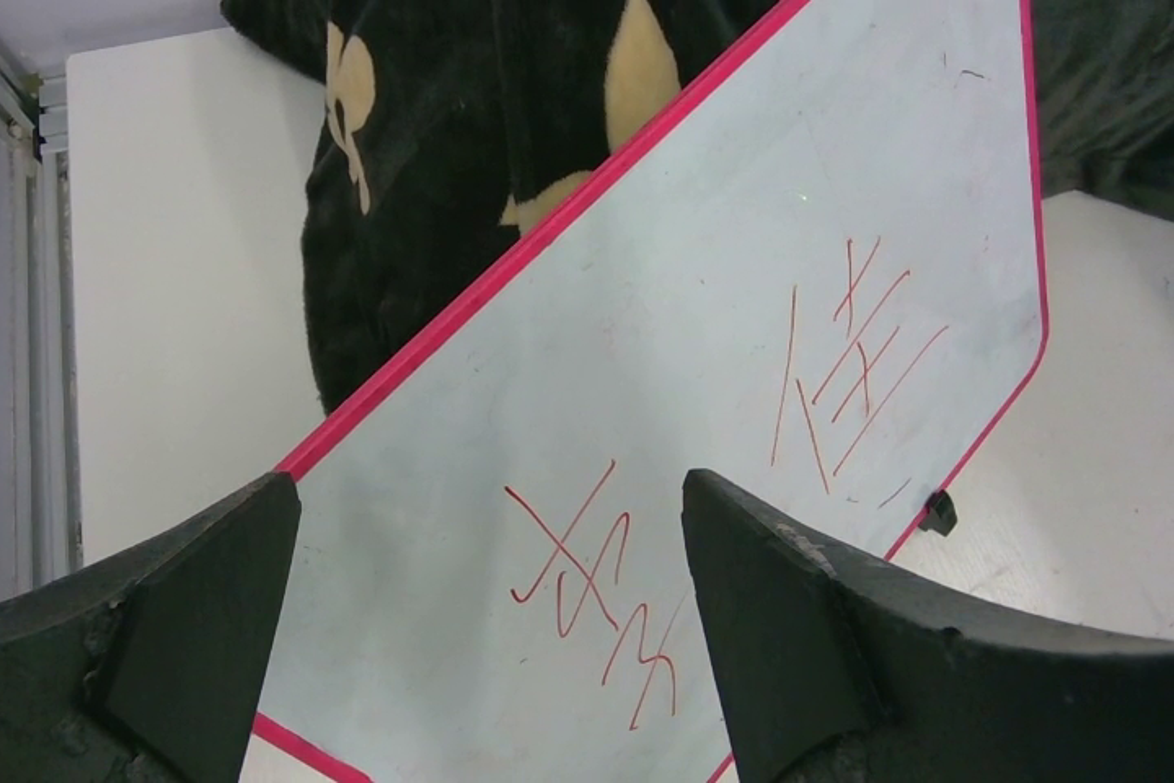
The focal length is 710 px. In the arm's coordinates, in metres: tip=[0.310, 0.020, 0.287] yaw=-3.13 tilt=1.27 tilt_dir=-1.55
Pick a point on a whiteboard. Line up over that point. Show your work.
Whiteboard: pixel (762, 318)
Spot straight below the gripper: (499, 553)
Offset right in the image ≈ 0.102 m
Offset up in the image ≈ 0.090 m
Image right, in the arm's axes = (cos(yaw), sin(yaw)) = (cos(-3.13), sin(-3.13)) = (-1.000, -0.012)
Image up, in the arm's axes = (-sin(yaw), cos(yaw)) = (0.012, -1.000)
Move = offset right * image right + offset up * image up = 0.102 * (-1.000, -0.012) + 0.090 * (0.012, -1.000) = (-0.101, -0.091) m
New position = tip + move = (0.310, 0.020) + (-0.101, -0.091) = (0.209, -0.071) m
Distance to move = sqrt((-0.101)^2 + (-0.091)^2) = 0.136 m
Lined up to begin with (within 0.02 m)? 0.136 >= 0.02, so no
